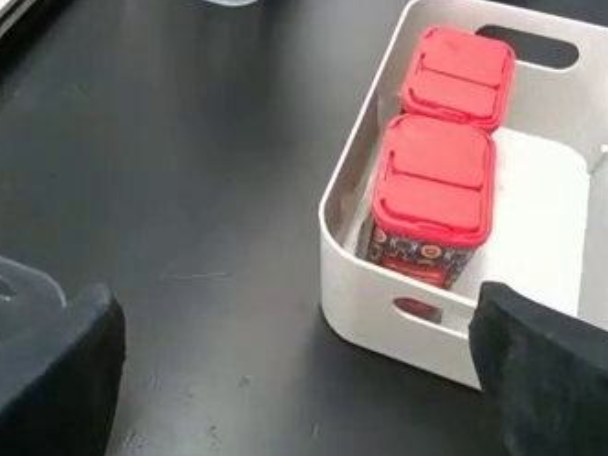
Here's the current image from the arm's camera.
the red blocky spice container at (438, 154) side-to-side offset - right by 7.5 cm
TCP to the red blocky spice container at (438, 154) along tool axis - 15.4 cm
